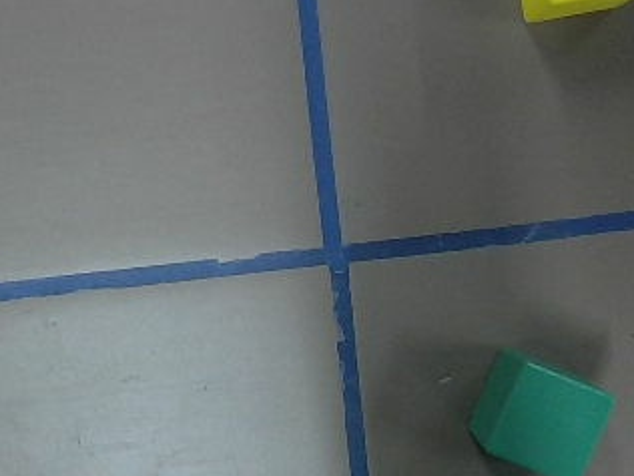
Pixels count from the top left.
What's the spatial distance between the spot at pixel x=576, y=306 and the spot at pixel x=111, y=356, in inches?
about 9.9 in
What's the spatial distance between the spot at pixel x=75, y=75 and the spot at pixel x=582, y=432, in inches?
about 12.3 in
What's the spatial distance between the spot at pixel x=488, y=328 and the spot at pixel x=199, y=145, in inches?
about 7.2 in
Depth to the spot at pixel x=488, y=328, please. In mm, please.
about 503 mm
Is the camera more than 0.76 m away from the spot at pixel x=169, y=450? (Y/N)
N
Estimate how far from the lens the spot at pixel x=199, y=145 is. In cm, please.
about 49.2 cm
